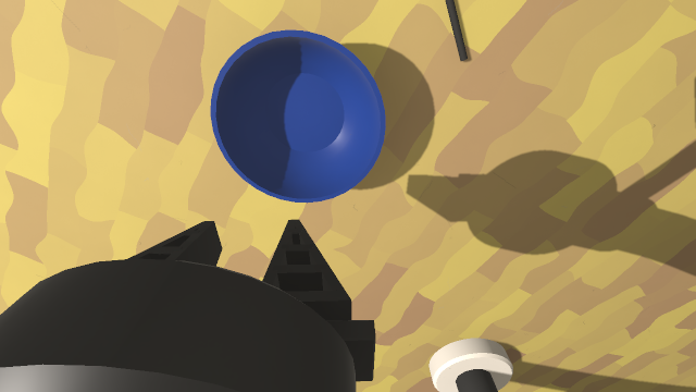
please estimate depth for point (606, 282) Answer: 11.3 in
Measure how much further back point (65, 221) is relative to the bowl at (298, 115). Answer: 1.7 in
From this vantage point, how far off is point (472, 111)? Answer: 8.0 in
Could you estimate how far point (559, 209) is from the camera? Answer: 9.6 in
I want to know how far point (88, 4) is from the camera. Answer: 6.6 in
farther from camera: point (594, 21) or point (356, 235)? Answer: point (356, 235)
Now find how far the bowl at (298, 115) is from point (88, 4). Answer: 5.2 in
